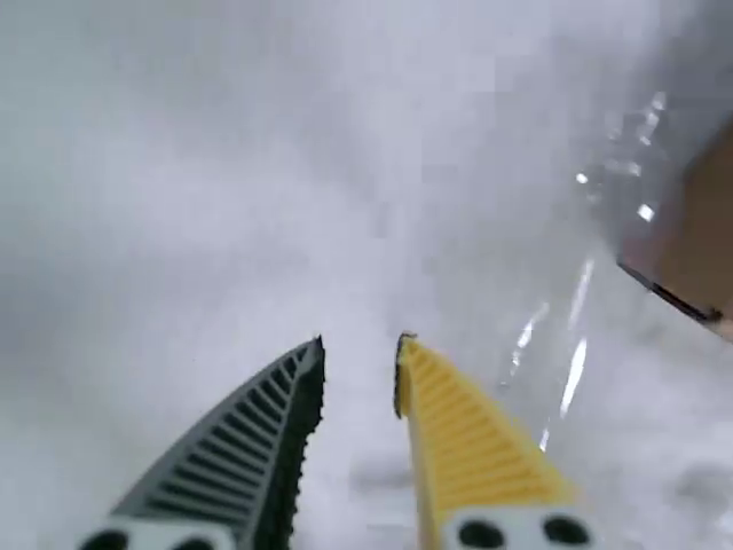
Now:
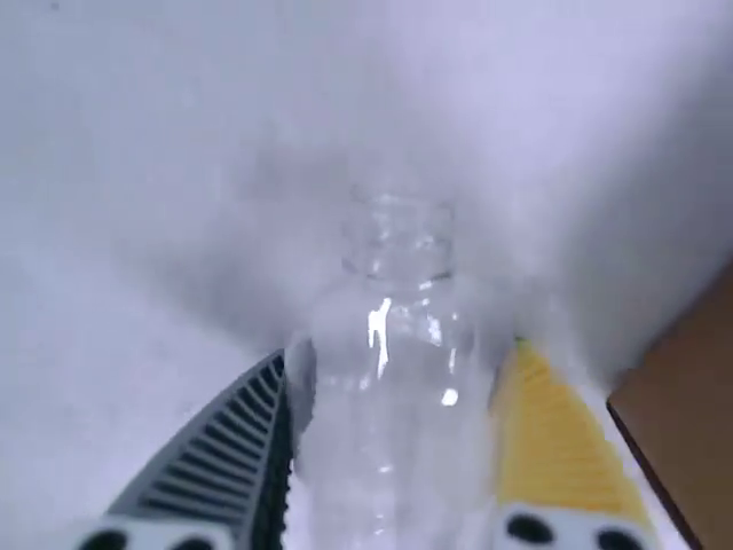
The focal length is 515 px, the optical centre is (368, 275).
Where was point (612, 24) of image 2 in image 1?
out of view
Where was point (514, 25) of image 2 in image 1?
out of view
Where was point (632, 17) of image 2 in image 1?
out of view
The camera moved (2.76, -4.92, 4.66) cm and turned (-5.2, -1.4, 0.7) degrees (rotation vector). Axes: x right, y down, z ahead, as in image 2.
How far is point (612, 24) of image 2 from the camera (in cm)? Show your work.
Same point in image 1: out of view, so can't triangulate
Depth by eye ≈ 9.6 cm
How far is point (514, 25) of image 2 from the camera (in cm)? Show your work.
Same point in image 1: out of view, so can't triangulate
Depth by eye ≈ 9.6 cm
